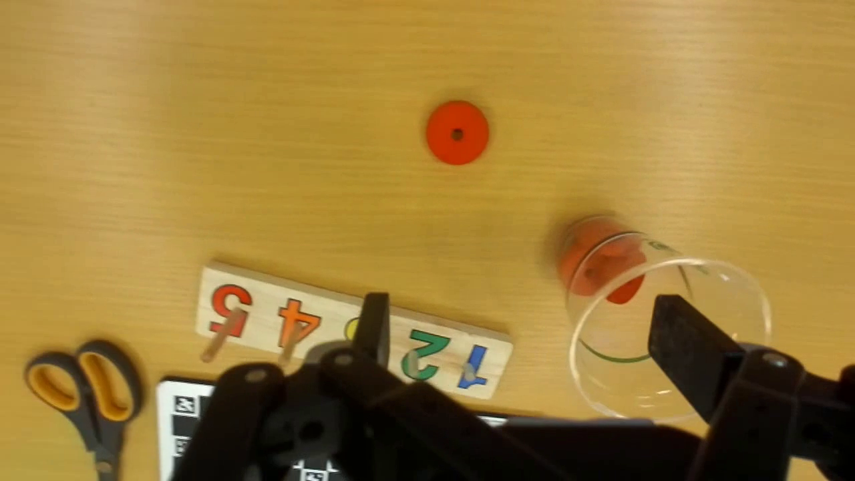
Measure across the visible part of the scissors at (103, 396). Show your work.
Actual span: about 6.6 cm
Edge pixels: (70, 422), (138, 371)
Span in pixels = sqrt((138 - 70)^2 + (422 - 371)^2) = 85 px
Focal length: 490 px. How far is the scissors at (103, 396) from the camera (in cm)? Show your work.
Distance = focal length * actual span / span in pixels = 490 * 6.6 / 85 = 38.0 cm
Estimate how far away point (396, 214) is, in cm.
31.4
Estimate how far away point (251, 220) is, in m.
0.32
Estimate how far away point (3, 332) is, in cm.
34.7
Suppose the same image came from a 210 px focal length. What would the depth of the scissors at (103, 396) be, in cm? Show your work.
Distance = focal length * actual span / span in pixels = 210 * 6.6 / 85 = 16.3 cm
